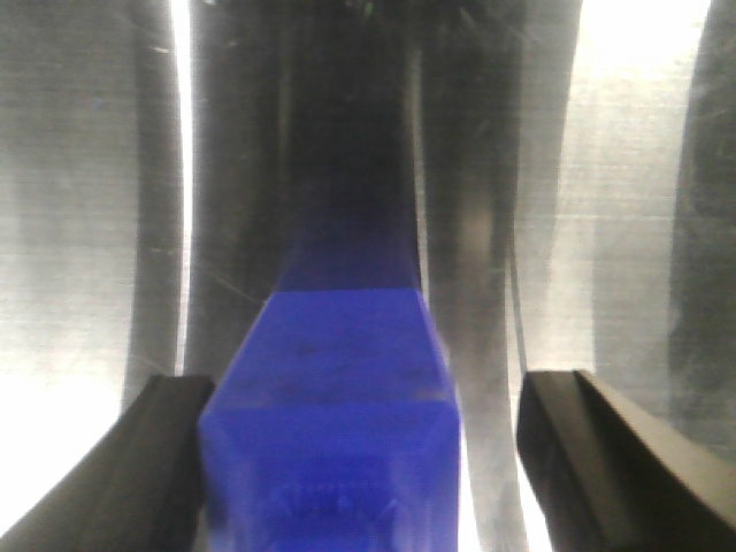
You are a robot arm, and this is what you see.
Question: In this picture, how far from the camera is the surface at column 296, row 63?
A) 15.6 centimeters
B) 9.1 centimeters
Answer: A) 15.6 centimeters

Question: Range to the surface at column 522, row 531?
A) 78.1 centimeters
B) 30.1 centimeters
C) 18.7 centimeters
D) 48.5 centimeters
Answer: C) 18.7 centimeters

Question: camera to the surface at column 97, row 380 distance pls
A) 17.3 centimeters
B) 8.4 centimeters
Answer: A) 17.3 centimeters

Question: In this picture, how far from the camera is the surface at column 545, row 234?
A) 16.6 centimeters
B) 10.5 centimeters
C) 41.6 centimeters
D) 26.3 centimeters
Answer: A) 16.6 centimeters

